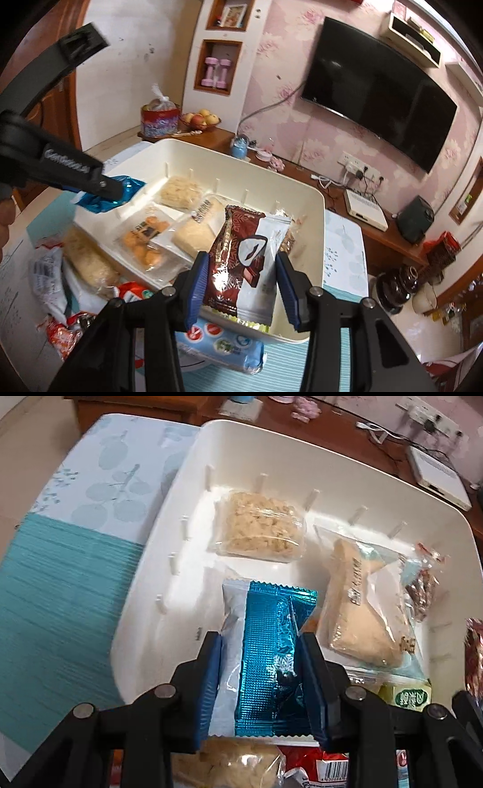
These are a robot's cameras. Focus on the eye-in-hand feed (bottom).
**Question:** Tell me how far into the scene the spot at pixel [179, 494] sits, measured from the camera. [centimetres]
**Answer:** 19.7 cm

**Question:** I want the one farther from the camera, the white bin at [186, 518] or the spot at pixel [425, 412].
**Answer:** the spot at pixel [425, 412]

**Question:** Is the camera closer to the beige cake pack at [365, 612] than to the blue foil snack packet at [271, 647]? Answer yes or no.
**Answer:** no

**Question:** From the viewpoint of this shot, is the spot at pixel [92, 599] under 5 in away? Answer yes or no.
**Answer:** no

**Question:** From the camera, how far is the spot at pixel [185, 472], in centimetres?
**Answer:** 19.3 cm

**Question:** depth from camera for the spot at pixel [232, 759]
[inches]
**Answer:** 5.5 in

